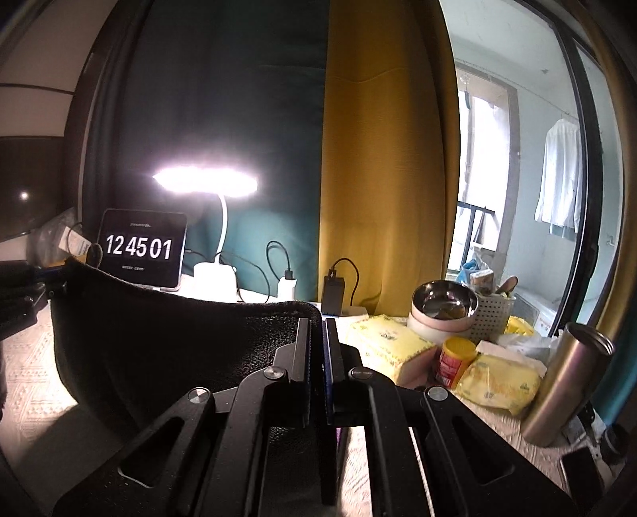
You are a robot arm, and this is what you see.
Of the surface at (270, 325) and the surface at (311, 156), the one in front from the camera's view is the surface at (270, 325).
Of the surface at (231, 132) and the surface at (456, 259), the shallower in depth is the surface at (231, 132).
Of the surface at (195, 323) and the surface at (288, 277), the more remote from the camera is the surface at (288, 277).
From the viewpoint of this photo, the surface at (475, 266) is 409 mm away.
The actual distance between the surface at (270, 325) and the surface at (311, 156) is close to 392 mm.
